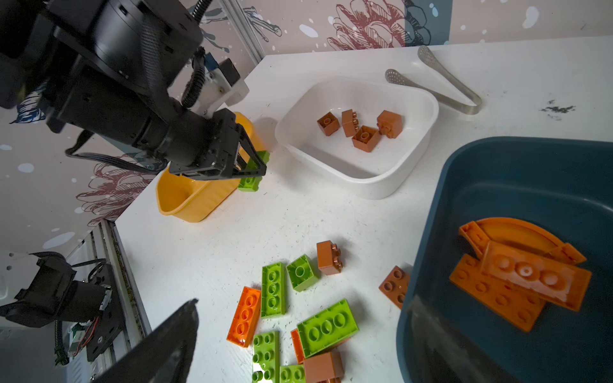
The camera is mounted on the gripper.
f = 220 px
> What lateral direction in this image must the lime green lego seen at (330, 326) travel to become aligned with the gripper?
[a] left [b] right
a
> Gripper fingertips to the small green brick seen at (303, 278), straight line: at most 15 inches?
[a] No [b] Yes
b
